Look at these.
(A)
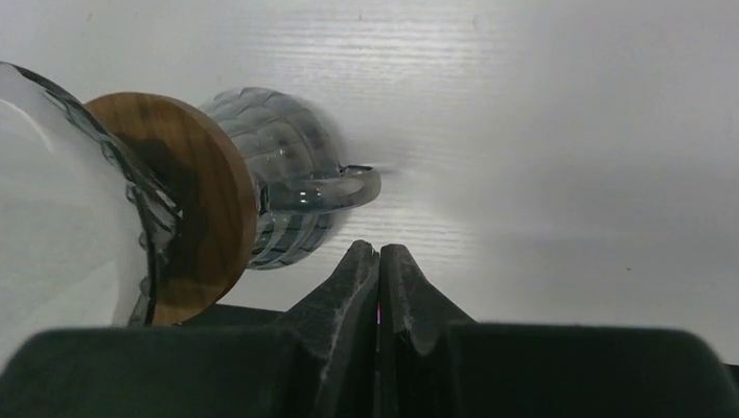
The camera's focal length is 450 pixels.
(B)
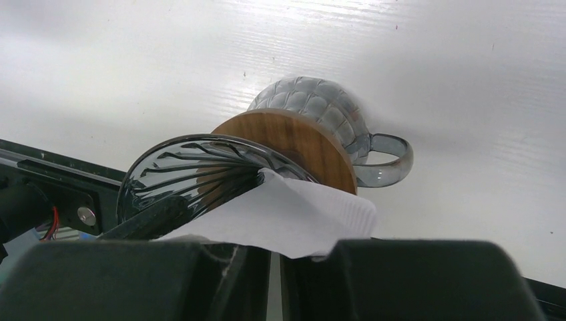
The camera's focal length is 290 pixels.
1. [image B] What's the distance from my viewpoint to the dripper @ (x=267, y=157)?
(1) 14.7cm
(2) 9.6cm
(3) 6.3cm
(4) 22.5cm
(1) 14.7cm
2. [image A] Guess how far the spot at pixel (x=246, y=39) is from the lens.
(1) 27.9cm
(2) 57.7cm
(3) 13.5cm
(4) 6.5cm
(1) 27.9cm
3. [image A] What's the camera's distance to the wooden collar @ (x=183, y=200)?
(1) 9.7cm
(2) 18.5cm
(2) 18.5cm
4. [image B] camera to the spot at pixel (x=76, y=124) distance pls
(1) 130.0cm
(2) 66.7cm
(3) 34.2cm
(3) 34.2cm
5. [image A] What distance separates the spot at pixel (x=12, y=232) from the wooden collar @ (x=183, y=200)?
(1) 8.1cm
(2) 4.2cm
(1) 8.1cm
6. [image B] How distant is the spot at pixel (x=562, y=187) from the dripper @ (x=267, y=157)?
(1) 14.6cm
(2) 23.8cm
(2) 23.8cm
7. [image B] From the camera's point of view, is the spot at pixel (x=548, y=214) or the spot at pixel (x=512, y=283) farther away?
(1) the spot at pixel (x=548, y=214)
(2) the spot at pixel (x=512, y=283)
(1) the spot at pixel (x=548, y=214)
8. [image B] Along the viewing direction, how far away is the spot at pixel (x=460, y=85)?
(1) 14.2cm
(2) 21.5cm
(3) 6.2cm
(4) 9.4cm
(2) 21.5cm
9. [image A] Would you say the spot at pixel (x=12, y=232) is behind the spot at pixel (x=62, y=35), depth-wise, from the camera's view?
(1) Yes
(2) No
(2) No
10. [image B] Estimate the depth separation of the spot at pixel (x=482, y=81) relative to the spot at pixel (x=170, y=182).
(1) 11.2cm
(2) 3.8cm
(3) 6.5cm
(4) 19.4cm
(3) 6.5cm
